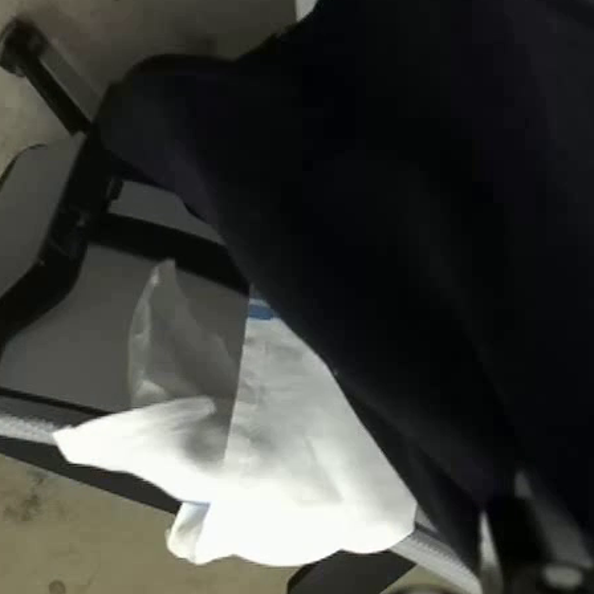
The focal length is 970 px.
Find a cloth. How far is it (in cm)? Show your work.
Position in the image: (248, 440)
Endpoints: (129, 347), (357, 552)
Apparent size = √((357 − 129)² + (552 − 347)²) = 307 px
Real size ≈ 17.3 cm
Depth = focal length × real size / apparent size = 970 × 17.3 / 307 = 54.7 cm
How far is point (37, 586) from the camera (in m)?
1.876
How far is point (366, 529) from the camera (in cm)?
54.6
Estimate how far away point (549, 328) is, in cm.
16.5
